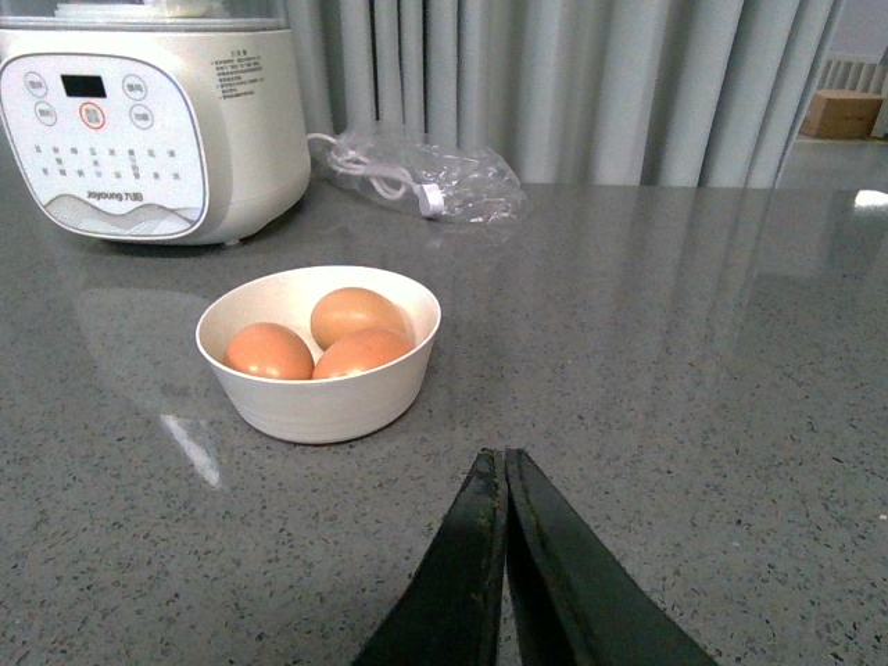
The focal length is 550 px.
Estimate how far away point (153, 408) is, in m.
0.287
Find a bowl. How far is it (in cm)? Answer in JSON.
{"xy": [343, 408], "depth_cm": 24.2}
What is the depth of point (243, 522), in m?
0.224
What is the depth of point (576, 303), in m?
0.397
